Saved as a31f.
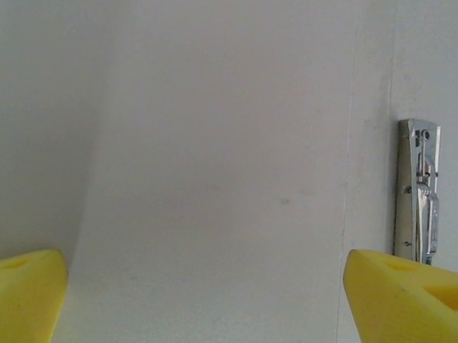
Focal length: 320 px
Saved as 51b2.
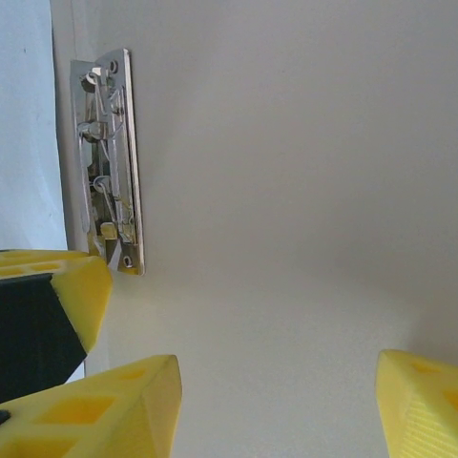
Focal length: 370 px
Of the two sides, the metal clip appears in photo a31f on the right.
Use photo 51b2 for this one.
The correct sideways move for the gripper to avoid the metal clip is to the right.
